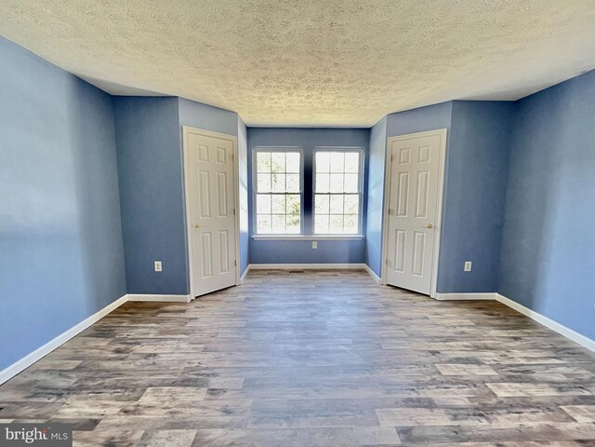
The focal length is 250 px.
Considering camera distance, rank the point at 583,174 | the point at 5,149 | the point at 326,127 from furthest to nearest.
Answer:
the point at 326,127, the point at 583,174, the point at 5,149

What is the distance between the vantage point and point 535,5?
136 cm

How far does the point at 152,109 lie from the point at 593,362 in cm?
469

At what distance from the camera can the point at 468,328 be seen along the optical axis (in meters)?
2.46

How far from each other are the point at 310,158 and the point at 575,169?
307 centimetres

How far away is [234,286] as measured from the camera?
140 inches

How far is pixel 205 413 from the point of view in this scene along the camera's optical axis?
1.48m

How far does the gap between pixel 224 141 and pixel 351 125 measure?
2.03 m

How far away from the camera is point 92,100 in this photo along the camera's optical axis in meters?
2.49

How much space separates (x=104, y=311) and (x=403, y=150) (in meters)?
4.03

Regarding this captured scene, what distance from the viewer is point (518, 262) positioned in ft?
9.34

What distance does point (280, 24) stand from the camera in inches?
60.8

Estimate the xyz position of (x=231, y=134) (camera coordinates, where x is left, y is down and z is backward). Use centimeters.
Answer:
(88, -119, -333)

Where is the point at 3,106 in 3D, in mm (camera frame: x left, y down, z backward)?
(2023, -802, -1707)

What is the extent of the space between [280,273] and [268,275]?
0.21m

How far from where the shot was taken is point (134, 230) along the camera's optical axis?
2.96 meters

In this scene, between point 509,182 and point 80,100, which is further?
point 509,182

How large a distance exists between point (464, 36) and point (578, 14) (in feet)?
1.82

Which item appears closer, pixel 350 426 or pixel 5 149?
pixel 350 426

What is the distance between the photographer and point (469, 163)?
9.77 feet

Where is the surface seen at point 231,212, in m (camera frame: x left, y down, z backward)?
(0.91, -0.15, -3.46)

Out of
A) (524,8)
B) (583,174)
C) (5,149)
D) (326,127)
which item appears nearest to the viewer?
(524,8)

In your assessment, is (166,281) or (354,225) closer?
(166,281)
